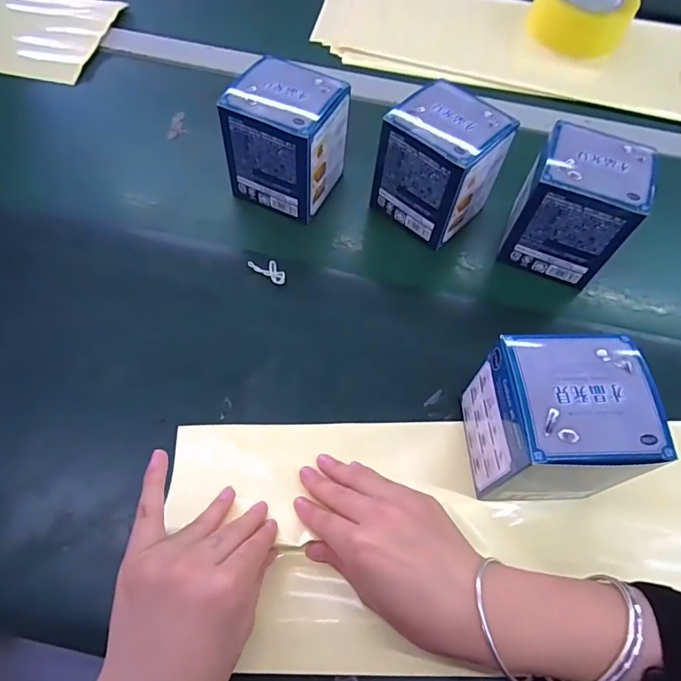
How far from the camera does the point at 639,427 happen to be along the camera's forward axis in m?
0.255

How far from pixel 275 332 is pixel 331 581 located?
0.189 metres

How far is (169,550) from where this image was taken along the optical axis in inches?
9.21

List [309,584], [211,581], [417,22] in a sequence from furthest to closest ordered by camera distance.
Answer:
[417,22] → [309,584] → [211,581]

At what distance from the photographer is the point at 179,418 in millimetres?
339

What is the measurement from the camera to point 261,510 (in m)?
0.295

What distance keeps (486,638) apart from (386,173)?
34.9 cm

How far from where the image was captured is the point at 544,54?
0.633m

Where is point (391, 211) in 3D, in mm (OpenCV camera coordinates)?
(47, -119, 439)

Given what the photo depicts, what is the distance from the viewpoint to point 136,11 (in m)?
0.621

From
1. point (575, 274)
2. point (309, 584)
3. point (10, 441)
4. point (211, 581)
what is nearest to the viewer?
point (211, 581)

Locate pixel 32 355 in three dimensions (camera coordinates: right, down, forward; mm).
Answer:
(-233, 12, 351)

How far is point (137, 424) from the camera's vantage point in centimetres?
33.6

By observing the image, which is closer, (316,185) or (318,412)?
(318,412)

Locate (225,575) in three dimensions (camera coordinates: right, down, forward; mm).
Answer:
(-56, 114, 220)

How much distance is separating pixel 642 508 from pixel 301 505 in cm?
23.3

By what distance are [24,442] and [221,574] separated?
7.64 inches

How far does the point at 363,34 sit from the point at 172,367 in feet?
1.533

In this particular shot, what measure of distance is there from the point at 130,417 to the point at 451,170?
304 millimetres

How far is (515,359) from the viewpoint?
10.77 inches

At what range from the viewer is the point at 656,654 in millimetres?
210

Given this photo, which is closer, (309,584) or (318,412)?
(309,584)

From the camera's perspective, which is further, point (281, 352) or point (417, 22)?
point (417, 22)
